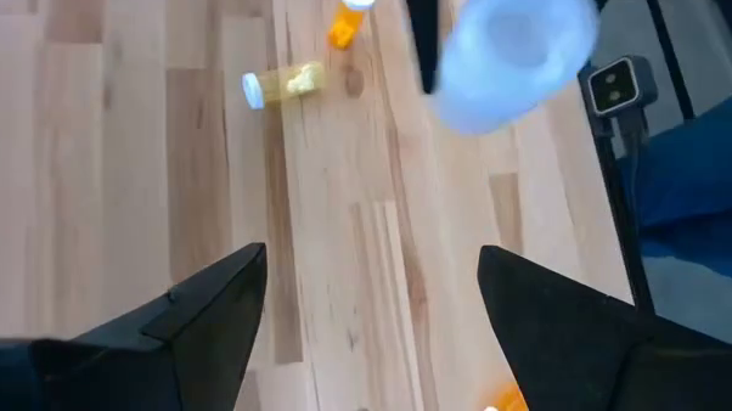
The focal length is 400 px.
Expressed in the hand's own frame, the displacement to the orange bottle seen at column 349, row 11 is 8 millimeters left, 85 millimeters up and 238 millimeters forward.
